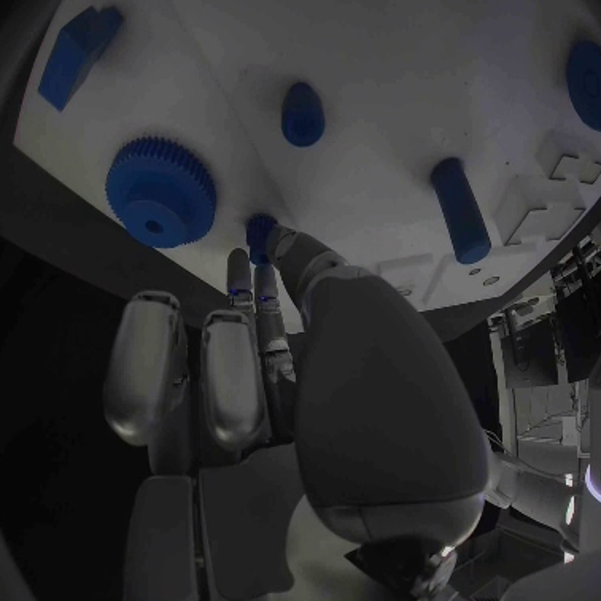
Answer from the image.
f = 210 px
Roughly how long would you say the longer pin is in millimetres? Return JSON.
=> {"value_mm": 40}
Work out whether the small blue peg or the short stud is the more distant one. Return JSON.
=> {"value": "small blue peg"}
Estimate depth: the longer pin. In millimetres, please. Return JSON.
=> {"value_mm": 72}
